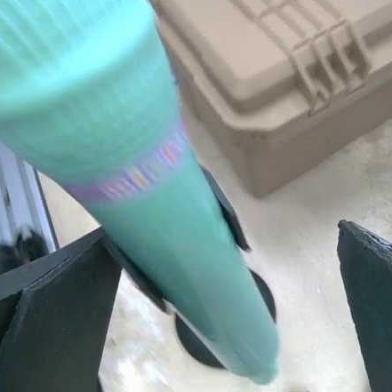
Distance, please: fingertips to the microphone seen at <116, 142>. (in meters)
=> 0.078 m
